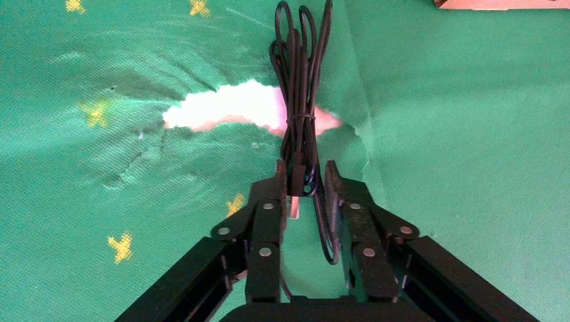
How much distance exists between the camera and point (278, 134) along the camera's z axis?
0.202 metres

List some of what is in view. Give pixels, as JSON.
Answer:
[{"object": "thinner cable", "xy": [302, 80]}]
